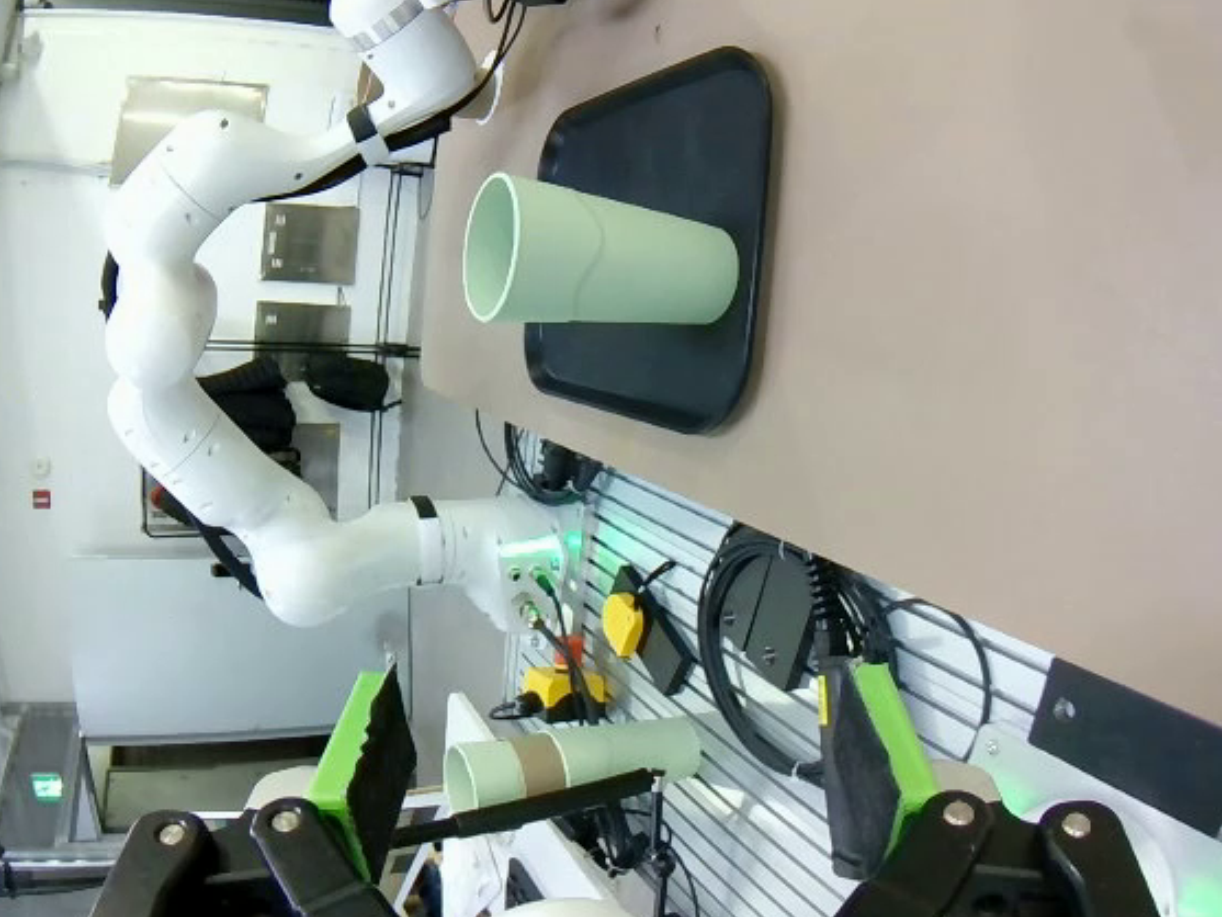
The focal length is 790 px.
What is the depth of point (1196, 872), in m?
0.32
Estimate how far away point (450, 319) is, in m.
1.01
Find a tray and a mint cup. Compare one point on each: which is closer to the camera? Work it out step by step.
Tray: at (714, 154), depth: about 51.3 cm
Mint cup: at (604, 277), depth: about 44.7 cm
Compare the depths: 44.7 < 51.3
Closer to the camera: mint cup
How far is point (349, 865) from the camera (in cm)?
9.1
